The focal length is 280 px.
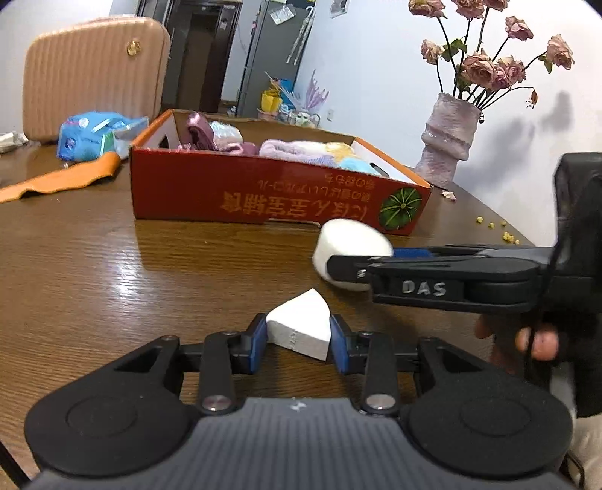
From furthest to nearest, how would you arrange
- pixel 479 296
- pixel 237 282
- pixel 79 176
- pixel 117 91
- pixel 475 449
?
pixel 117 91 → pixel 79 176 → pixel 237 282 → pixel 479 296 → pixel 475 449

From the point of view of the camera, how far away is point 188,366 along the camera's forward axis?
0.096 metres

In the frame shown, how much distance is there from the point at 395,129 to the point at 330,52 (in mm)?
1250

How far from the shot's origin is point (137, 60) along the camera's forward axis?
337 millimetres

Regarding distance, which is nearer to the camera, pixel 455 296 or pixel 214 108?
pixel 455 296

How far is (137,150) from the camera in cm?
19.8

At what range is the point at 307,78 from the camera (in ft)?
7.466

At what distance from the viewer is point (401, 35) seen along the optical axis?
40.75 inches

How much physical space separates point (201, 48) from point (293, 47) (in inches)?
80.98

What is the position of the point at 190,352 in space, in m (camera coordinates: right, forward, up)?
(-0.041, 0.096, -0.038)

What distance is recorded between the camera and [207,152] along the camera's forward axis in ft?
0.718

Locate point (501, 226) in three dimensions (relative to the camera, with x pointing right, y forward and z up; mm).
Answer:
(486, 549, 61)

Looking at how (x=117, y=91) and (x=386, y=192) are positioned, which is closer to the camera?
(x=386, y=192)

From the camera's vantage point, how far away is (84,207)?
22.8 centimetres

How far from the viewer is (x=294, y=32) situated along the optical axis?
228.2 centimetres

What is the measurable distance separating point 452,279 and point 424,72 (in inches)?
47.89

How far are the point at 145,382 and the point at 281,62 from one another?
3.144m
